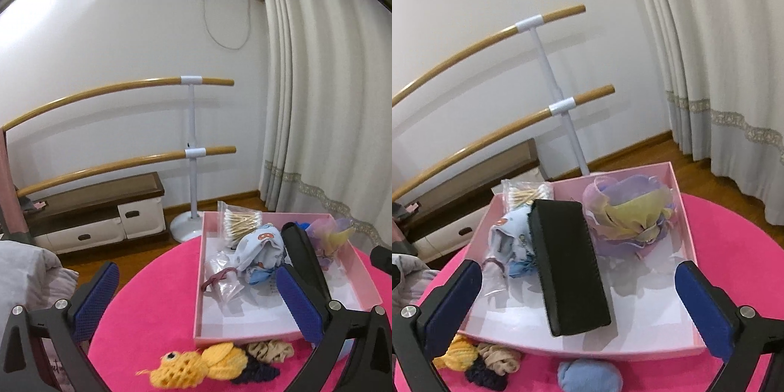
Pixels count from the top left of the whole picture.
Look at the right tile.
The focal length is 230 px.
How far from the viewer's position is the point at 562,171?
1.73 m

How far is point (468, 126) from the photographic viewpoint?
4.280 feet

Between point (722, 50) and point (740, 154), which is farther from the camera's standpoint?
point (740, 154)

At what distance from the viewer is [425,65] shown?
0.98 m

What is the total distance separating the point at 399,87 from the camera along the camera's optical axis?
3.187 ft

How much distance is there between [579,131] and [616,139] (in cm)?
30.2

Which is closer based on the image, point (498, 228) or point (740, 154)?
point (498, 228)

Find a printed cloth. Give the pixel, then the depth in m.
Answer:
(508, 239), 0.245 m

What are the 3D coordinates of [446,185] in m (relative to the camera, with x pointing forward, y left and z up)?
(1.348, 0.953, 0.077)

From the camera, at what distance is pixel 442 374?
0.590 ft

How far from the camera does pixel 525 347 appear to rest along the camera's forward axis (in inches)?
6.44

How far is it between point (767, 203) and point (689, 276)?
112.7 centimetres

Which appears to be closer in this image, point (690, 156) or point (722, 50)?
point (722, 50)

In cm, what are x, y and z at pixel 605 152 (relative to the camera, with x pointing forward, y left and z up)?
(177.1, -13.9, 34.0)

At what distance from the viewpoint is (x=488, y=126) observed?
135.2 centimetres

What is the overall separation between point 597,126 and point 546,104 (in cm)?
41.5

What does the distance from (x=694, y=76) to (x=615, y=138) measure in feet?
2.69

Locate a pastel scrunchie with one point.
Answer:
(628,217)

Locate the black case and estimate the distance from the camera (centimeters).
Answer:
(568,262), 20.8 centimeters

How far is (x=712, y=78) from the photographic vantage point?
89.2cm

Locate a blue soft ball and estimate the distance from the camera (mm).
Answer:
[589,382], 139 mm
